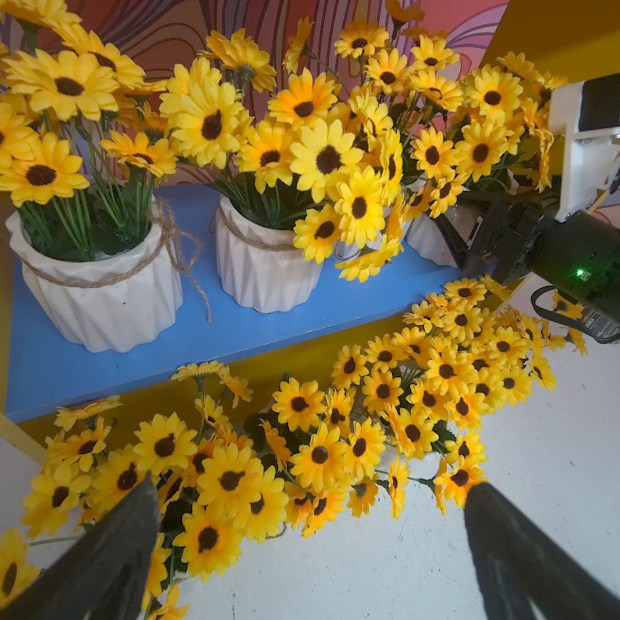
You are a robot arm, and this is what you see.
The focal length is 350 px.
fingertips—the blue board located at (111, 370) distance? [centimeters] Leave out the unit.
19.9
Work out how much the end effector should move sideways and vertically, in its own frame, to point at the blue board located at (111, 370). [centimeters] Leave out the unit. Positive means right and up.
(-13.7, -5.8)
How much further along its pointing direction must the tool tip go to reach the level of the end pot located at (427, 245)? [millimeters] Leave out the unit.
290
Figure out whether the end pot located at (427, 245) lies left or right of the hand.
right
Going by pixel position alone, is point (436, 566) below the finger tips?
yes
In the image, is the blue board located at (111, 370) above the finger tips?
yes
